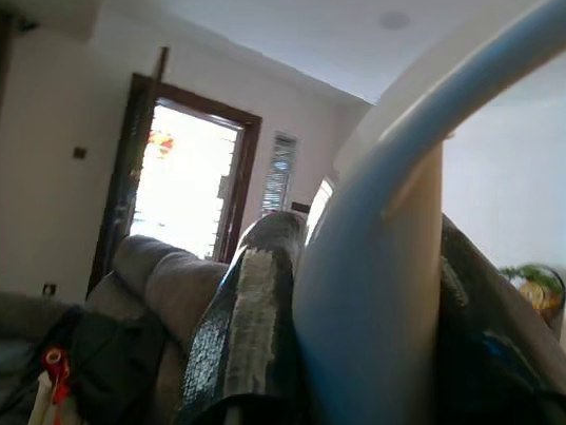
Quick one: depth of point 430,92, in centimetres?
6.8
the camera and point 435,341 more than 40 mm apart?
yes
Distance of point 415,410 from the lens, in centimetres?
6.0
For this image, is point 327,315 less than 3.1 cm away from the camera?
no
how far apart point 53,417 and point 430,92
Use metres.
1.064
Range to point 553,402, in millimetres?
60
